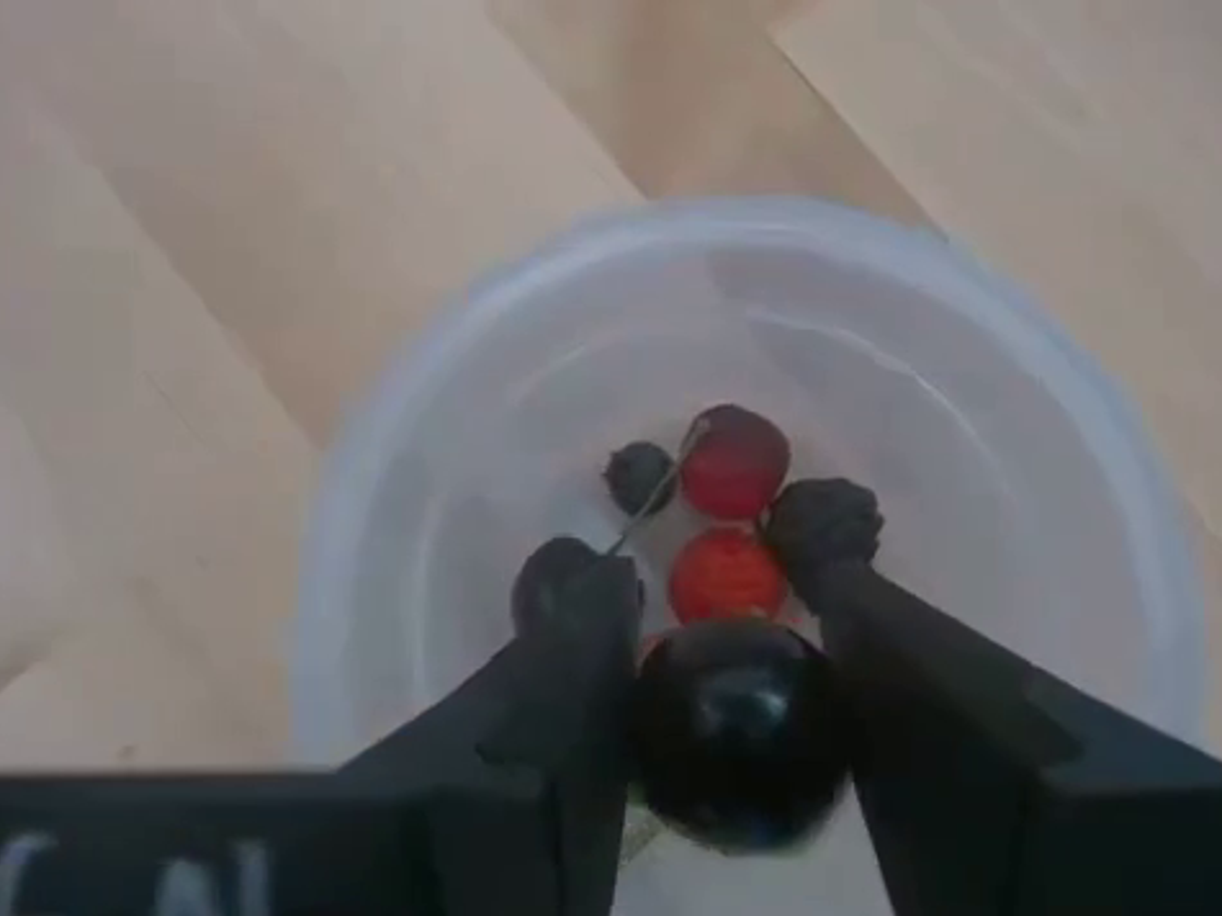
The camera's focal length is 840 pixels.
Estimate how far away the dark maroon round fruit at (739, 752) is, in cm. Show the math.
Actual size ≈ 2.4 cm
Edges: (733, 618), (744, 852)
Apparent size = √((744 - 733)² + (852 - 618)²) = 234 px
Depth = focal length · actual size / apparent size = 840 · 2.4 / 234 = 8.6 cm
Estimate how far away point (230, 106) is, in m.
0.195
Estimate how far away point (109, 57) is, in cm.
19.6
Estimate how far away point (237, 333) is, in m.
0.189
